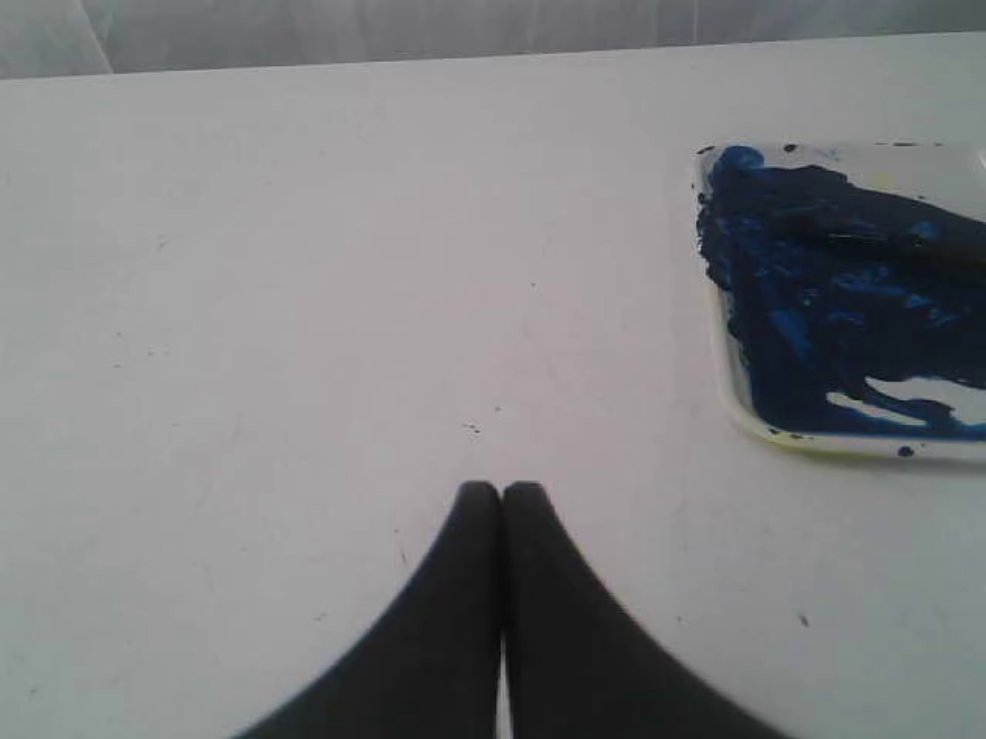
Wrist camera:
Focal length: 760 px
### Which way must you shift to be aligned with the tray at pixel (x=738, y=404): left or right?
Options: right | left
right

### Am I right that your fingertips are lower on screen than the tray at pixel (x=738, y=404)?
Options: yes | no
yes

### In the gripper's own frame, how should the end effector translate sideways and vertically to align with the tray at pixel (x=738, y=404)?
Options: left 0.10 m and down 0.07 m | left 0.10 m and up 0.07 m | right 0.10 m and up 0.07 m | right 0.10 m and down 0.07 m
right 0.10 m and down 0.07 m

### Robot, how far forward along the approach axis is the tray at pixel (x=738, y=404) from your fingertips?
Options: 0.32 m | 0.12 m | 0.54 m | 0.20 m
0.20 m

